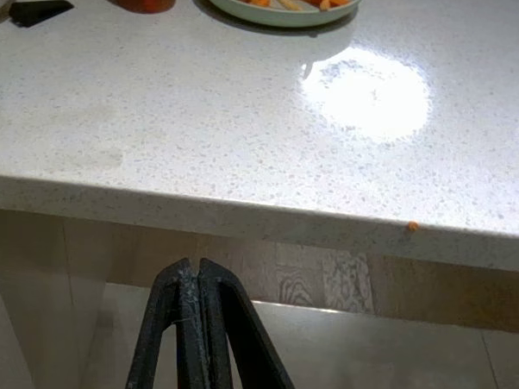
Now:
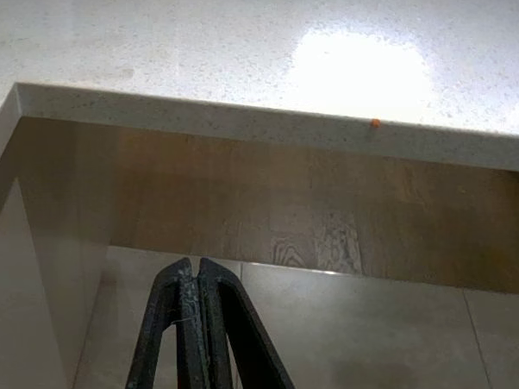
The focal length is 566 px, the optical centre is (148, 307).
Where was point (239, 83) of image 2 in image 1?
[247, 172]
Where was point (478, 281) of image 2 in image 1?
[497, 321]
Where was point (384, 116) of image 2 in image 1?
[423, 217]
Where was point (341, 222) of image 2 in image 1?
[351, 255]
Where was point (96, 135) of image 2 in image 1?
hidden
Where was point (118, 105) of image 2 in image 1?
[104, 200]
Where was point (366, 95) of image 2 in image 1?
[399, 187]
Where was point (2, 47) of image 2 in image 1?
out of view
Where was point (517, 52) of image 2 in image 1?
out of view
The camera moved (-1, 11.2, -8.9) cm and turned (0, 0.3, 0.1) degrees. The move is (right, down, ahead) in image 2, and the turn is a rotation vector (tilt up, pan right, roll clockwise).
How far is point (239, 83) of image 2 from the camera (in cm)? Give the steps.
Same point in image 1: (247, 172)
Lens distortion: small
Corrected for the turn = (247, 172) rotated by (0, -0.3, -0.1) degrees = (244, 172)
Shift in y = 172 − 83 = 89 px
Pixels from centre = 172 − 307 = -135 px
Depth = (focal length × move down − pixels from centre × move ahead) ÷ shift = (566 × 11.2 − (-135) × (-8.9)) ÷ 89 = (6339.2 − 1201.5) ÷ 89 = 5137.7 ÷ 89 = 57.7 cm
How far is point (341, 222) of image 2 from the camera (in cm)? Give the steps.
Same point in image 1: (351, 255)
Lens distortion: small
Corrected for the turn = (351, 255) rotated by (0, -0.3, -0.1) degrees = (348, 255)
Shift in y = 255 − 222 = 33 px
Pixels from centre = 255 − 307 = -52 px
Depth = (focal length × move down − pixels from centre × move ahead) ÷ shift = (566 × 11.2 − (-52) × (-8.9)) ÷ 33 = (6339.2 − 462.8) ÷ 33 = 5876.4 ÷ 33 = 178.1 cm
